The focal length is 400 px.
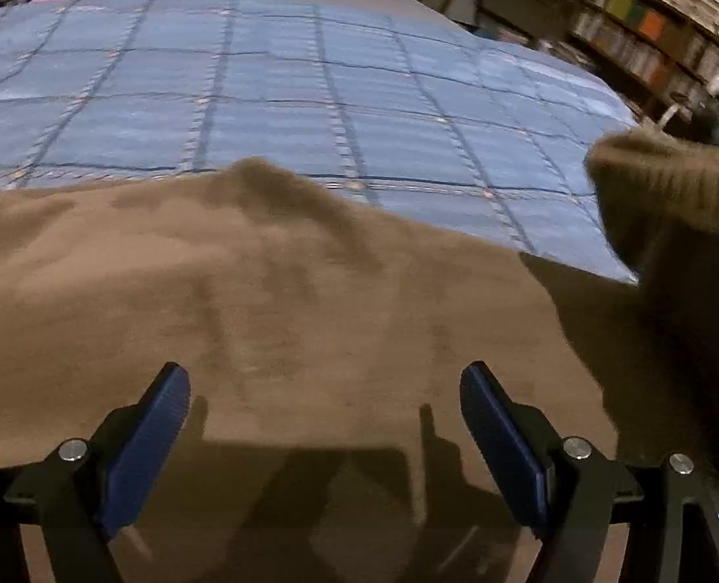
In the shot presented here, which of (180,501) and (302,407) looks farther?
(302,407)

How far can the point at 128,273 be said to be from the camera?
0.157 metres

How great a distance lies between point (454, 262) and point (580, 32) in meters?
2.767

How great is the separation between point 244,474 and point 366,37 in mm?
593

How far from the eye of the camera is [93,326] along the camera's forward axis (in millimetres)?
139

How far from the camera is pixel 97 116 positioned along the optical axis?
0.270 metres

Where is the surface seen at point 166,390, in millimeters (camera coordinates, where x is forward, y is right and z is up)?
(97, -51, -28)

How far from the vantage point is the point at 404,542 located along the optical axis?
0.129 m

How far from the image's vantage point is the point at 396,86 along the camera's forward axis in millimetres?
453

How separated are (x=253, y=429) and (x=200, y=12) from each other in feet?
1.852

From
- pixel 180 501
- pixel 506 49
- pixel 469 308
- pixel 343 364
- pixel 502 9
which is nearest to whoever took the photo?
pixel 180 501

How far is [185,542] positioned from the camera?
109 mm

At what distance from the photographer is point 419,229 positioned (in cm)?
23.3

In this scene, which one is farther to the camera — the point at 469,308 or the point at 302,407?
the point at 469,308

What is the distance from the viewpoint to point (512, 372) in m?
0.188

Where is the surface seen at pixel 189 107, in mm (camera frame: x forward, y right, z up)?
(311, -151, 165)

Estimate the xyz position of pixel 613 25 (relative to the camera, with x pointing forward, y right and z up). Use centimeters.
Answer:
(169.2, 163.2, 157.3)

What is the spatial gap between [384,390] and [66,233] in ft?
0.563

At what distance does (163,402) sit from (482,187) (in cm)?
33.1

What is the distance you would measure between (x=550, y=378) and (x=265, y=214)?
173 mm

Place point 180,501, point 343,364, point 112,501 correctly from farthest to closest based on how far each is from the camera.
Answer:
1. point 343,364
2. point 180,501
3. point 112,501

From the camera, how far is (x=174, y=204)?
194 millimetres

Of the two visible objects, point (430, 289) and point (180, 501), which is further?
point (430, 289)
